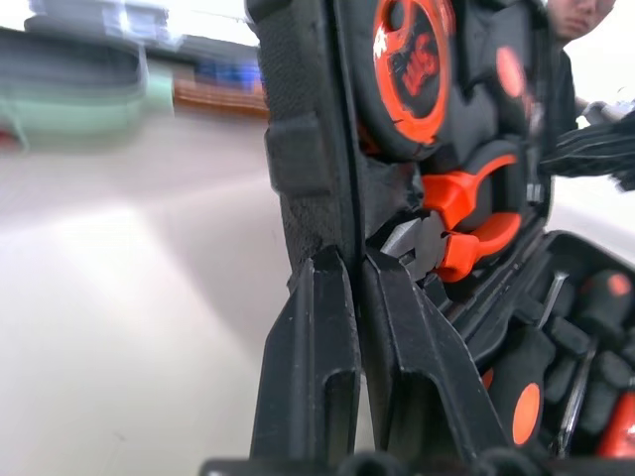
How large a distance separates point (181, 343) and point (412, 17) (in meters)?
0.142

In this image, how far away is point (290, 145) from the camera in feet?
0.318

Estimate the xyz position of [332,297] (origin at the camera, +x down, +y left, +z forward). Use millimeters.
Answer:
(10, -3, 72)

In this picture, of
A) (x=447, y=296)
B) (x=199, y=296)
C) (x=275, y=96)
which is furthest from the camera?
(x=199, y=296)

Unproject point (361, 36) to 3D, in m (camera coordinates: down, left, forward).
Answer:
(-0.049, -0.011, 0.092)

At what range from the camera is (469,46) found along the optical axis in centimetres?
14.0

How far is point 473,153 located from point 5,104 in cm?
26.8

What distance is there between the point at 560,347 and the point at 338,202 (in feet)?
0.461

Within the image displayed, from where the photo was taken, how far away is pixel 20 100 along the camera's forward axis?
0.769 ft

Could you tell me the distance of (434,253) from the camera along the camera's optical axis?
13.6 centimetres

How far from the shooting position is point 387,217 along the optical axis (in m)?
0.118

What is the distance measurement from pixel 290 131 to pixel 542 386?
0.138 metres

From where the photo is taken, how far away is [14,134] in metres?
0.244

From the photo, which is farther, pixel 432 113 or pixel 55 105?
pixel 55 105

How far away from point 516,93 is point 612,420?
5.70 inches

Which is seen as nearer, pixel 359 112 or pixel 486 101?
pixel 359 112

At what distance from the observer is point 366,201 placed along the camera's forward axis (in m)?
0.108

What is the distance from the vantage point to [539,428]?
142 millimetres

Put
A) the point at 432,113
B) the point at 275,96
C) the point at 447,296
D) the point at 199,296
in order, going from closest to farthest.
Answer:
the point at 275,96 < the point at 432,113 < the point at 447,296 < the point at 199,296

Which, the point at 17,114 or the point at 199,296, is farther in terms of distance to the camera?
the point at 17,114

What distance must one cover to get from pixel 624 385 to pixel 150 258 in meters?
0.227

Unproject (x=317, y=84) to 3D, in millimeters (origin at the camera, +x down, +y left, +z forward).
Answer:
(-35, 0, 87)

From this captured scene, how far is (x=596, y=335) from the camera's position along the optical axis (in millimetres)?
183
